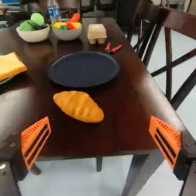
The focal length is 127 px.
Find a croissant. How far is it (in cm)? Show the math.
Location: (78, 106)
Edges: (69, 116), (89, 96)
Span in pixels = sqrt((89 - 69)^2 + (116 - 96)^2) = 28 px
Physical span: about 6.5 cm
Distance from the camera = focal length * physical span / span in pixels = 127 * 6.5 / 28 = 29.5 cm
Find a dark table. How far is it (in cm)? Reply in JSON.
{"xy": [130, 130], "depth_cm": 27.9}
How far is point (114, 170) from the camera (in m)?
0.791
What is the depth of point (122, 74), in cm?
45.2
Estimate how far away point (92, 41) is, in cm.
66.2
